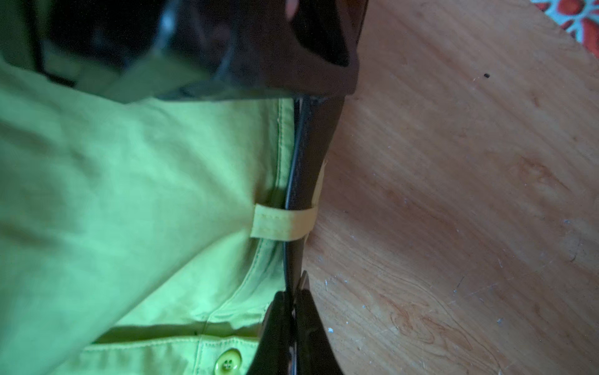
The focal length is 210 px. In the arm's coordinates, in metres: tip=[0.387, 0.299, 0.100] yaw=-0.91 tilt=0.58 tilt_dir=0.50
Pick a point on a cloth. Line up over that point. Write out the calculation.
Cloth: pixel (119, 167)
Where the gripper would land: (294, 303)
Error right in the image ≈ -0.067 m
Error up in the image ≈ 0.054 m
Image right, in the arm's axes = (cos(yaw), sin(yaw)) = (cos(-0.91), sin(-0.91)) = (0.614, -0.790)
Image up, in the arm's axes = (-sin(yaw), cos(yaw)) = (0.790, 0.614)
Move = error right * image right + error up * image up = -0.067 * (0.614, -0.790) + 0.054 * (0.790, 0.614) = (0.002, 0.086) m
Target = tip + move = (0.387, 0.299) + (0.002, 0.086) = (0.389, 0.385) m
Length of the move = sqrt(0.002^2 + 0.086^2) = 0.086 m
Lined up already (within 0.02 m)? 0.086 >= 0.02, so no
